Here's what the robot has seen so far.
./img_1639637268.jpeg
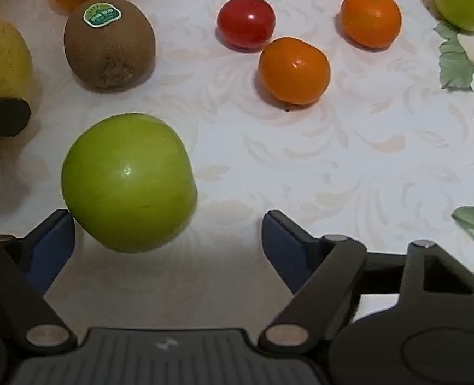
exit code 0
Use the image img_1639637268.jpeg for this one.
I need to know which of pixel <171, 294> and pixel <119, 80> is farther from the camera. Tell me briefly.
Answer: Pixel <119, 80>.
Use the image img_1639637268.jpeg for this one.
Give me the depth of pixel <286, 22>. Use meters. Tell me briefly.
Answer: Looks like 0.24 m.
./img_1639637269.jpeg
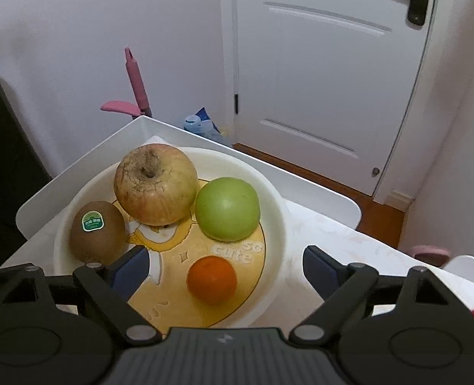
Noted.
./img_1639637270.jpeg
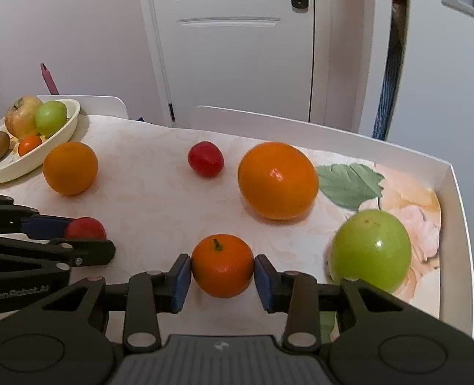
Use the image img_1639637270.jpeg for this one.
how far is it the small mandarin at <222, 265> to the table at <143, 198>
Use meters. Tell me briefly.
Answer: About 0.13 m.
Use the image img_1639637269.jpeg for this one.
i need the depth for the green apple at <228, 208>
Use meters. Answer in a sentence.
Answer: Its depth is about 0.22 m.
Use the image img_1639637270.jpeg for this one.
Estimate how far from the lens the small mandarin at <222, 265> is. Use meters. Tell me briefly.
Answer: About 0.13 m from the camera.
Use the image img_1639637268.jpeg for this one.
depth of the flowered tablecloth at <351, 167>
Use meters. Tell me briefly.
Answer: Estimated at 0.19 m.
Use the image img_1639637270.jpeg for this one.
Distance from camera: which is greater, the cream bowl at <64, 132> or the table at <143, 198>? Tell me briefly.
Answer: The cream bowl, I'd say.
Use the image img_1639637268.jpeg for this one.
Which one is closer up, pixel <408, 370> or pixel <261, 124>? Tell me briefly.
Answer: Pixel <408, 370>, it seems.
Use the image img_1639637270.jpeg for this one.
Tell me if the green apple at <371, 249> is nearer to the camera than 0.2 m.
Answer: yes
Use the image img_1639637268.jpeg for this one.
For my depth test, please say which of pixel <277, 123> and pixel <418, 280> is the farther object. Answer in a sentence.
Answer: I think pixel <277, 123>.
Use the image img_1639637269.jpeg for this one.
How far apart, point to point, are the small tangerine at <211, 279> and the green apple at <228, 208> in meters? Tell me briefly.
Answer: Best guess: 0.06 m.
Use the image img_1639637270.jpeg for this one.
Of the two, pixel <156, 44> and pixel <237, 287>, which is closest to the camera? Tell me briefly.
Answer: Should be pixel <237, 287>.
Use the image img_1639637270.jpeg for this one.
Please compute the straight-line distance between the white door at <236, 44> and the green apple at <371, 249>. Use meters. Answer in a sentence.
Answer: They're about 1.13 m apart.
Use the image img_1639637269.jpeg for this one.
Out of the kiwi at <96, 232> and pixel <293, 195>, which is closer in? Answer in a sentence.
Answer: The kiwi at <96, 232> is closest.
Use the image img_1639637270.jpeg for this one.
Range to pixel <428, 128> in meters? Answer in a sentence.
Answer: The camera is 0.24 m from pixel <428, 128>.
